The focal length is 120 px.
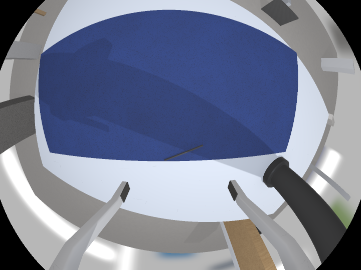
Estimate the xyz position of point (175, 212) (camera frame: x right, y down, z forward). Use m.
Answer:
(-0.014, 0.199, 0.262)

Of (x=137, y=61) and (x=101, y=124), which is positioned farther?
(x=101, y=124)

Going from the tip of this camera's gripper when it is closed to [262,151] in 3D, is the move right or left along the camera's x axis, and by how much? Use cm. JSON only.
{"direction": "right", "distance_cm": 18.1}

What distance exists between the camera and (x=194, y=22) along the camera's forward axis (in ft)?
0.415

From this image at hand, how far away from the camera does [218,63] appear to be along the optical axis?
0.153 metres

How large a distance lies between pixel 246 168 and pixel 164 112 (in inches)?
8.29

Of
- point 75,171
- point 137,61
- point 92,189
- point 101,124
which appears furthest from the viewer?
point 92,189

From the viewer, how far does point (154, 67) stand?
150 mm

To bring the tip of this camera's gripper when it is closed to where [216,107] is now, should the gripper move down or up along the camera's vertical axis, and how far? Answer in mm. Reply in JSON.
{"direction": "up", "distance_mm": 92}

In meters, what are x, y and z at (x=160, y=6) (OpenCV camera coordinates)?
(-0.032, -0.211, 0.111)

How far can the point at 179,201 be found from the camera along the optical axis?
0.247 metres

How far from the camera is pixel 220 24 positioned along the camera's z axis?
5.02 inches

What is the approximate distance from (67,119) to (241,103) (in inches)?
12.96

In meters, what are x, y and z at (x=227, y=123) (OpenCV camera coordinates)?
(0.078, -0.020, 0.188)

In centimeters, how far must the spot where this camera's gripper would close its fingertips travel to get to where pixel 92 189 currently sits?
26.8

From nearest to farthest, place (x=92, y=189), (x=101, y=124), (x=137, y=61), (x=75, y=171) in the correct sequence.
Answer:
(x=137, y=61)
(x=101, y=124)
(x=75, y=171)
(x=92, y=189)

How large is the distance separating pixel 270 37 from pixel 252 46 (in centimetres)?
7.0

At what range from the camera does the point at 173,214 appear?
10.47 inches

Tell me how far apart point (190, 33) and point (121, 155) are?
232mm

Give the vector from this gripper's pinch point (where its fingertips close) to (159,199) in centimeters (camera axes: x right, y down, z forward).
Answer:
(-4.7, 9.7, 13.6)

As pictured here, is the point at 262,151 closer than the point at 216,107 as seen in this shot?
No

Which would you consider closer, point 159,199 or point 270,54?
point 270,54

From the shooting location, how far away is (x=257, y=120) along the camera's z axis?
190mm

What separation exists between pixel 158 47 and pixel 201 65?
0.069 metres

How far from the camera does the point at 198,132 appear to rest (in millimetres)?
189

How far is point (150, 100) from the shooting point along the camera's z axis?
166 millimetres

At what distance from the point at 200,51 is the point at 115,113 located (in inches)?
6.43
